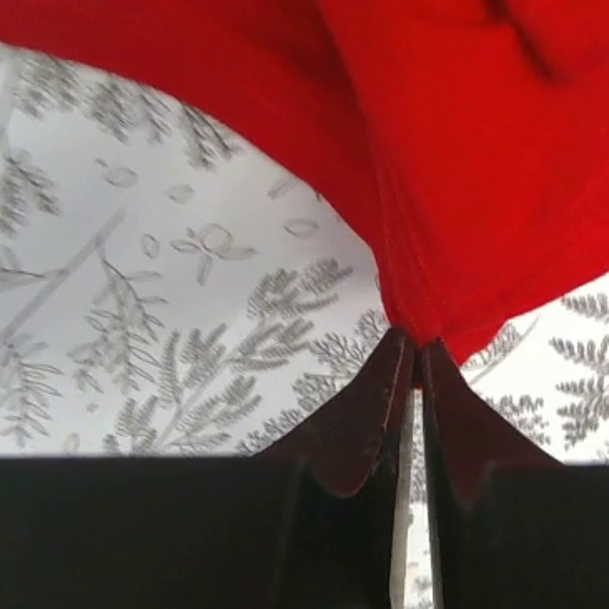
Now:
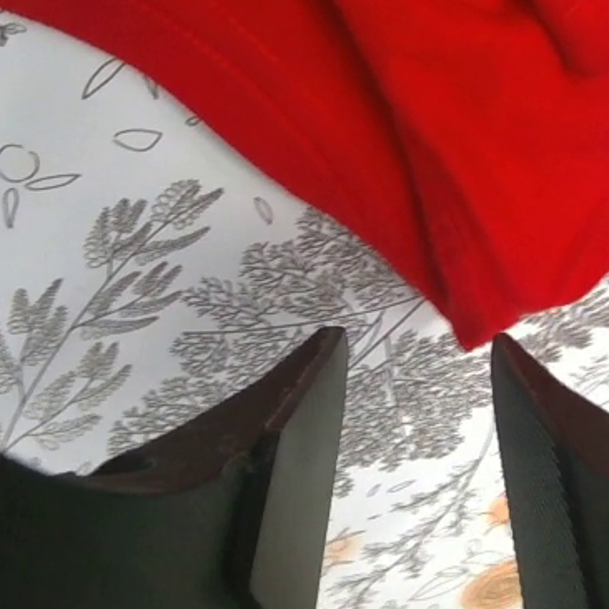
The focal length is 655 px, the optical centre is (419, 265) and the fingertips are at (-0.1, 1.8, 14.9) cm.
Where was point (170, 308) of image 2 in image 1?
[298, 354]
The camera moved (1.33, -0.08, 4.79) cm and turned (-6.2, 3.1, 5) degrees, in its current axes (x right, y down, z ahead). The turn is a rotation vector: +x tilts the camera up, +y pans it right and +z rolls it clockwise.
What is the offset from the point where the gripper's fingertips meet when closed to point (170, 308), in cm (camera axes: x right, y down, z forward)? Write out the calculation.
Same point in image 1: (298, 354)
Lens distortion: small
With the camera's turn undone = (298, 354) rotated by (6.2, -3.1, -5) degrees = (268, 295)
Disparity in x = 268 - 170 = 98 px
Pixels from centre = 268 - 419 = -151 px
Depth = (focal length * move right - pixels from centre * move ahead) / disparity = (655 * 1.33 - (-151) * 4.79) / 98 = (871.15 - (-723.29)) / 98 = 1594.44 / 98 = 16.3 cm
Right of the camera = (x - centre x) * depth / focal length = (170 - 419) * 16.3 / 655 = -6.2 cm
Down from the camera = (y - centre y) * depth / focal length = (308 - 265) * 16.3 / 655 = 1.1 cm
From the fingertips = (right, down, depth) - fingertips = (-6.2, 1.1, 16.3) - (-0.1, 1.8, 14.9) = (-6.1, -0.7, 1.4) cm
Would the fingertips close on that exact spot? no
